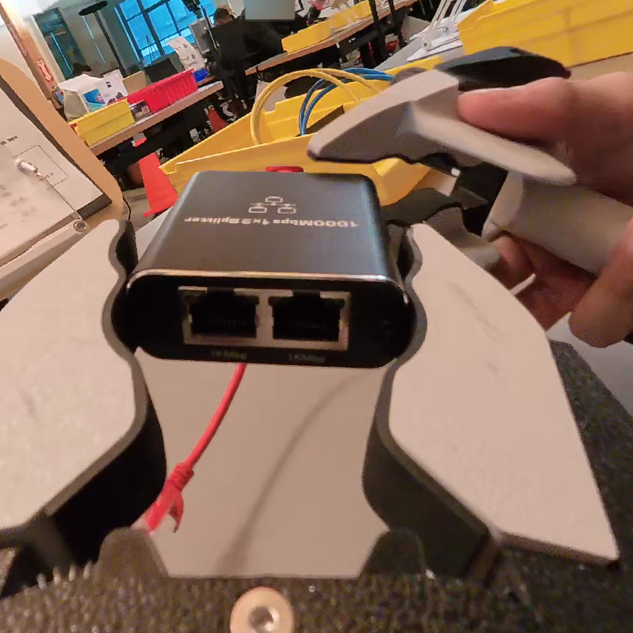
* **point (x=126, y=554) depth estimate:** 5.8 cm
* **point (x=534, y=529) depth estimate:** 6.6 cm
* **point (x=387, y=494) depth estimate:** 7.8 cm
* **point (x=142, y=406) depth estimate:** 7.5 cm
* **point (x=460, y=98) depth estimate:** 16.0 cm
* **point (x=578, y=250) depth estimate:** 18.5 cm
